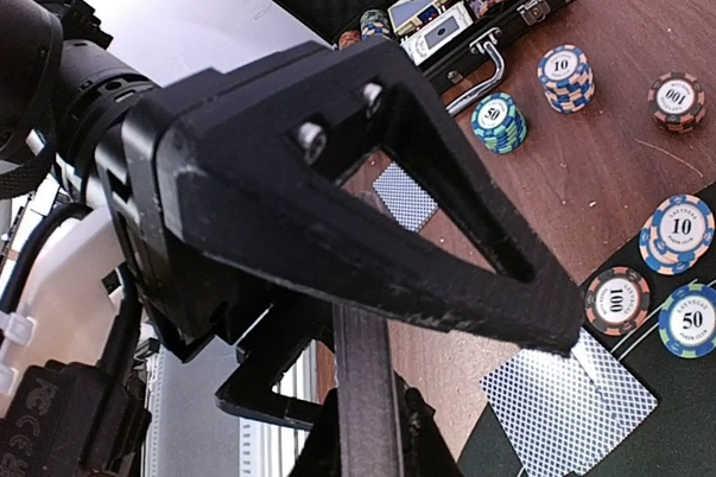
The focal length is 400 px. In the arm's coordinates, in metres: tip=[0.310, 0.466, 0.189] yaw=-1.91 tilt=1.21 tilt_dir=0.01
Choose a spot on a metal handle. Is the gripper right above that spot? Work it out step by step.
Metal handle: at (483, 44)
Spot straight below the gripper: (571, 410)
Gap right in the picture ≈ 0.018 m, after correcting for the viewing angle (in raw pixels, the point is left of the landing spot)
Gap up in the picture ≈ 0.298 m
Picture right, in the arm's axes = (cos(yaw), sin(yaw)) = (cos(-1.91), sin(-1.91)) = (-0.333, -0.943)
Picture up, in the arm's axes = (-sin(yaw), cos(yaw)) = (0.943, -0.333)
Move = gap right × picture right + gap up × picture up = 0.018 × (-0.333, -0.943) + 0.298 × (0.943, -0.333) = (0.275, -0.116) m
Target = tip + move = (0.310, 0.466) + (0.275, -0.116) = (0.585, 0.350) m
Length of the move = √(0.275² + (-0.116)²) = 0.298 m
Lined up (within 0.02 m)? 0.298 ≥ 0.02, so no
